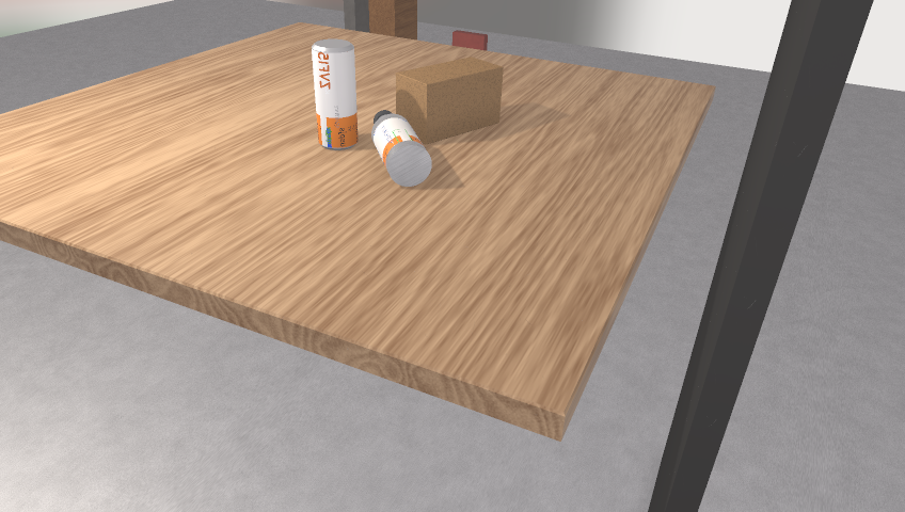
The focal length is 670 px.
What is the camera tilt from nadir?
59 degrees.
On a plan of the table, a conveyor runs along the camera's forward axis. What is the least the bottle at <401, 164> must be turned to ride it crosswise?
74 degrees.
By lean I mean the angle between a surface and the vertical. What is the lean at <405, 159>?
0 degrees.
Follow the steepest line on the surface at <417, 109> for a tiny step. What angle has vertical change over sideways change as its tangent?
90 degrees.
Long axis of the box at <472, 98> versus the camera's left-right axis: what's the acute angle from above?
42 degrees.
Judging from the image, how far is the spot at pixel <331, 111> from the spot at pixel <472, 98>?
20.4 cm.
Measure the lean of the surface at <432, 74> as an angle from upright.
90 degrees.
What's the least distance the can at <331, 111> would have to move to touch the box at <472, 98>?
6.6 cm.
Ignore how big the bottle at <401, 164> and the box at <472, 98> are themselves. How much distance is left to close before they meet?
1.8 cm.
